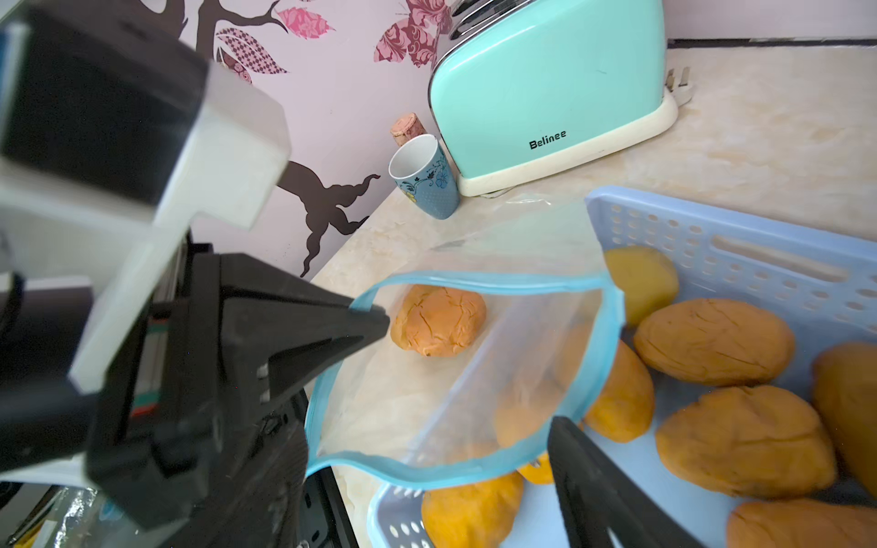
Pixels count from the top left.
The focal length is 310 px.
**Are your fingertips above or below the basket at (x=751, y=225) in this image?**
The fingertips appear below the basket at (x=751, y=225) in the image.

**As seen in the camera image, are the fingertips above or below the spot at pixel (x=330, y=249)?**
The fingertips appear below the spot at pixel (x=330, y=249) in the camera image.

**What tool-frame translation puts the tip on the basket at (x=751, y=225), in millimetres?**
About 225 millimeters to the right, 14 millimeters up and 142 millimeters forward.

